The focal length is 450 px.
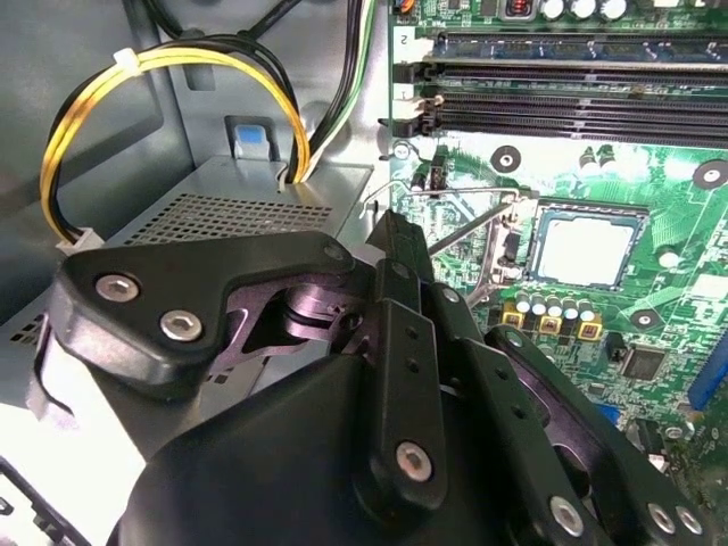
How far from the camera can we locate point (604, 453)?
9.1 cm

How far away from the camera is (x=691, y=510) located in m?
0.084

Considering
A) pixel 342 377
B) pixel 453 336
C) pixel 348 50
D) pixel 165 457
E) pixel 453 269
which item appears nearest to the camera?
pixel 165 457

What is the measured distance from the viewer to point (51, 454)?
0.403 ft

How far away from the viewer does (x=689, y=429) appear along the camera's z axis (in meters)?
0.236

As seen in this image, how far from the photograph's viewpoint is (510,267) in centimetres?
21.3

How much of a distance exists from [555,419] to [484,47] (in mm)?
114

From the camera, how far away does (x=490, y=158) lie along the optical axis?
0.186 metres

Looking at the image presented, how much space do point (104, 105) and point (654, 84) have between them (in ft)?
0.669

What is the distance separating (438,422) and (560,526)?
0.022 metres

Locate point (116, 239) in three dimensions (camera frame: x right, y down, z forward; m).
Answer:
(-0.094, -0.012, 0.171)

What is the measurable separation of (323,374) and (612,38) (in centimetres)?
14.2

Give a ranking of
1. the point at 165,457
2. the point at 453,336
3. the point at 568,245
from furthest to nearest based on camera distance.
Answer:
the point at 568,245, the point at 453,336, the point at 165,457

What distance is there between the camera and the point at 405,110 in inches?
6.52

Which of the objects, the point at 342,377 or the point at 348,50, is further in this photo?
the point at 348,50

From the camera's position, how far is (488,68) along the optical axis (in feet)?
0.530

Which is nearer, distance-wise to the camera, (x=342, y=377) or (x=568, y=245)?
(x=342, y=377)

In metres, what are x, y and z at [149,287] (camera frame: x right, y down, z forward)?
(-0.036, 0.003, 0.075)

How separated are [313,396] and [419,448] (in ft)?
0.065

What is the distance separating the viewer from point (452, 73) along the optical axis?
0.543 ft

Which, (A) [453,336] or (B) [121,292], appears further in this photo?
(A) [453,336]

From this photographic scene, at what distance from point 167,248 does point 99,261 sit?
13 mm

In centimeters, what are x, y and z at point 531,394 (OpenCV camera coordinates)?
(4.1, 3.0, 11.0)
